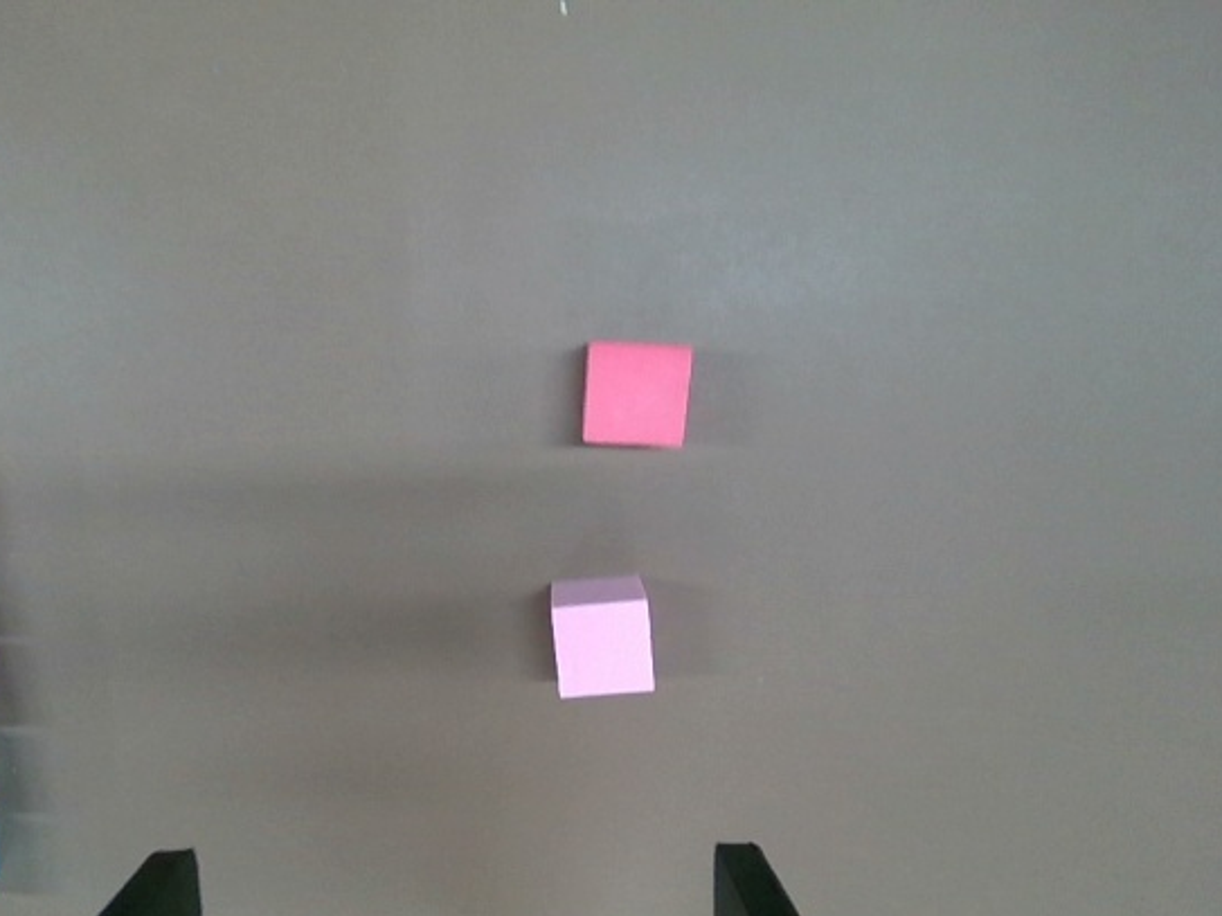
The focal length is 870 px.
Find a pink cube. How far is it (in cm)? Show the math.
Location: (597, 613)
Endpoints: (598, 580), (606, 695)
Size in pixels = √((606 − 598)² + (695 − 580)²) = 115 px
Actual size ≈ 7.5 cm
Distance from the camera = focal length × actual size / size in pixels = 870 × 7.5 / 115 = 56.7 cm
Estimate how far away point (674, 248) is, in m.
0.55
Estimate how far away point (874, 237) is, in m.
0.54
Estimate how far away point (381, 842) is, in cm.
65.4
